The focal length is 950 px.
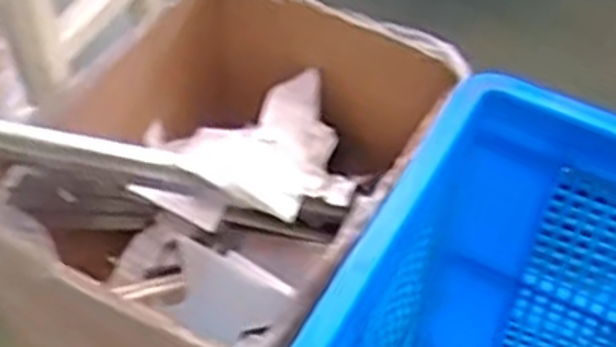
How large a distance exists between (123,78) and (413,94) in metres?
0.435

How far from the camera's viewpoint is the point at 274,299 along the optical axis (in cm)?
120.0

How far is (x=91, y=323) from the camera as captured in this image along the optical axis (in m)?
1.099

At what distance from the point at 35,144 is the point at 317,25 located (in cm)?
43.8

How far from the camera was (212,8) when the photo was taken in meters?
1.382

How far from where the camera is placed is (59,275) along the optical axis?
1.072 m

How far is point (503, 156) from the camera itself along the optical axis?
0.697 metres

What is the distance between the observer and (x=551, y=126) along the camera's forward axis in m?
0.651

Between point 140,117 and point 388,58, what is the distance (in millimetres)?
414

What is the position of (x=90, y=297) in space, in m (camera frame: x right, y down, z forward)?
(-0.243, 0.138, 1.066)

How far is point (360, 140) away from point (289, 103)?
0.424 ft

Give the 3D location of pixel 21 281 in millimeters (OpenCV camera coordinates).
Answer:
(-346, 130, 1155)

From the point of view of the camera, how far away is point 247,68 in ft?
4.810

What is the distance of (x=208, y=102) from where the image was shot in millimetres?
1504

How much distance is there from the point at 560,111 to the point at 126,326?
1.968ft

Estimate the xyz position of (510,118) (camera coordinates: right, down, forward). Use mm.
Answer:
(143, -38, 665)

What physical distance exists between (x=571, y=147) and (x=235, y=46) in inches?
33.41

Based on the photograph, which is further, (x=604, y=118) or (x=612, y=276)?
(x=612, y=276)

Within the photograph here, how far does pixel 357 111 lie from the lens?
1.452 m
